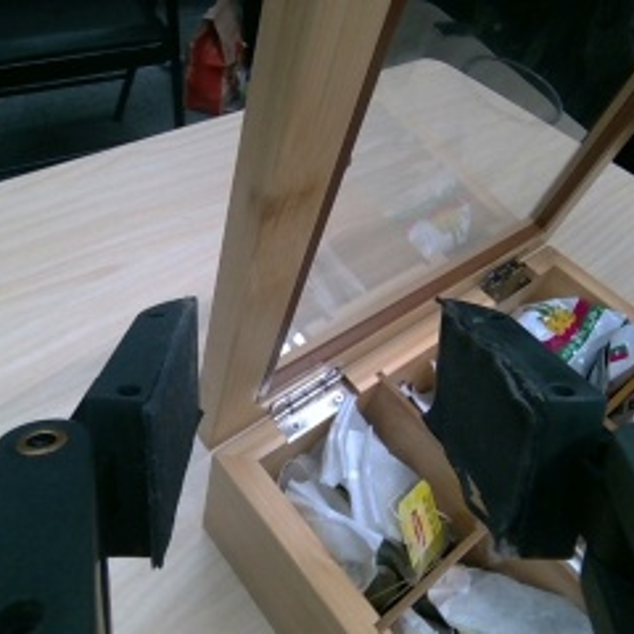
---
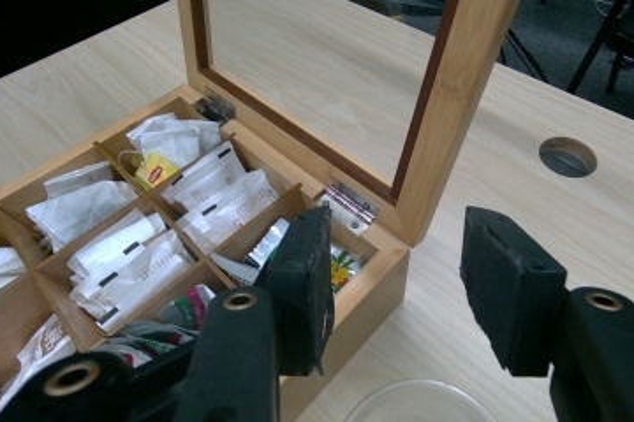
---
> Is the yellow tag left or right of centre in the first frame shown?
right
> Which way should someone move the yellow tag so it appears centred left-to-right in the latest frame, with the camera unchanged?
right
